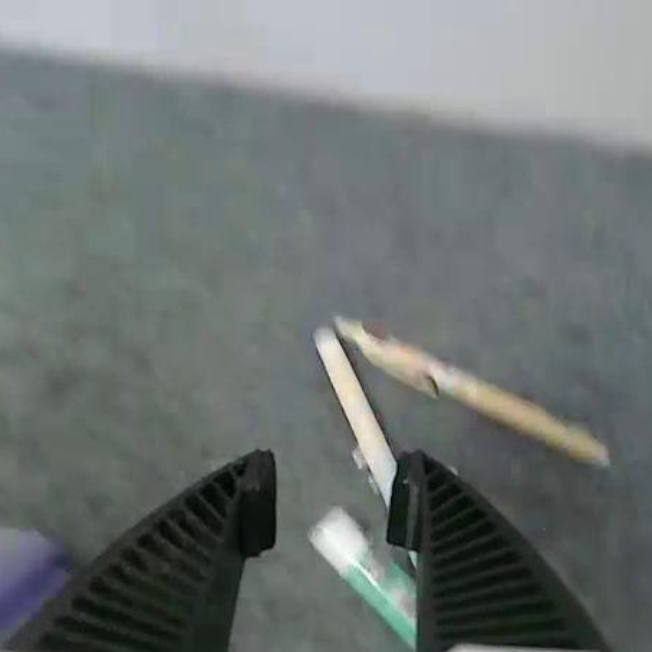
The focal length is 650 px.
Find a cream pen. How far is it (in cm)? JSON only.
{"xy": [352, 395], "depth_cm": 29.8}
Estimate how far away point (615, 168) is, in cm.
38.1
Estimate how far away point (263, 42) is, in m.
0.395
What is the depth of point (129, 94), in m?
0.380
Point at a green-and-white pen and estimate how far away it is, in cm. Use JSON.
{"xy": [358, 563], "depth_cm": 27.3}
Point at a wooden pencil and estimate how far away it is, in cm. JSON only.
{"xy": [473, 389], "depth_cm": 31.3}
